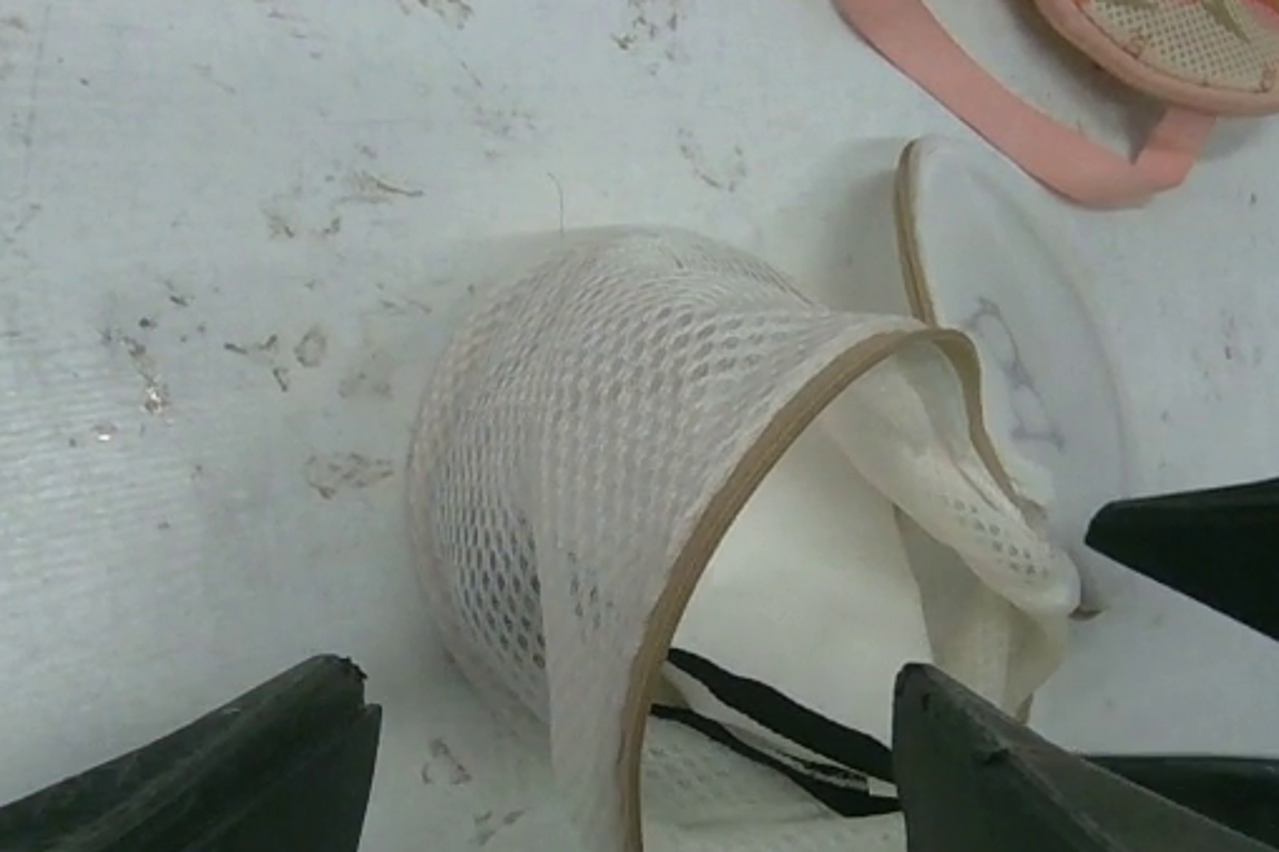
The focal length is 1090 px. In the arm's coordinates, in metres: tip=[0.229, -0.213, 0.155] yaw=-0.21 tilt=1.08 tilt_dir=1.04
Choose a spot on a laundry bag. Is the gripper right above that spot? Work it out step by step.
Laundry bag: at (687, 544)
Spot straight below the gripper: (354, 677)
Gap right in the image ≈ 0.017 m
Gap up in the image ≈ 0.021 m
Image right, in the arm's axes = (cos(yaw), sin(yaw)) = (cos(-0.21), sin(-0.21)) = (0.978, -0.208)
Image up, in the arm's axes = (-sin(yaw), cos(yaw)) = (0.208, 0.978)
Move = gap right · image right + gap up · image up = 0.017 · (0.978, -0.208) + 0.021 · (0.208, 0.978) = (0.021, 0.017) m
New position = tip + move = (0.229, -0.213) + (0.021, 0.017) = (0.250, -0.196) m
Distance to move = √(0.021² + 0.017²) = 0.027 m
Lined up (within 0.02 m)? 0.027 ≥ 0.02, so no
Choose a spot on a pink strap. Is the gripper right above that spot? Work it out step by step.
Pink strap: at (1056, 154)
Spot straight below the gripper: (354, 677)
Gap right in the image ≈ 0.250 m
Gap up in the image ≈ 0.195 m
Image right, in the arm's axes = (cos(yaw), sin(yaw)) = (cos(-0.21), sin(-0.21)) = (0.978, -0.208)
Image up, in the arm's axes = (-sin(yaw), cos(yaw)) = (0.208, 0.978)
Move = gap right · image right + gap up · image up = 0.250 · (0.978, -0.208) + 0.195 · (0.208, 0.978) = (0.285, 0.139) m
New position = tip + move = (0.229, -0.213) + (0.285, 0.139) = (0.514, -0.074) m
Distance to move = √(0.285² + 0.139²) = 0.317 m
Lined up (within 0.02 m)? 0.317 ≥ 0.02, so no
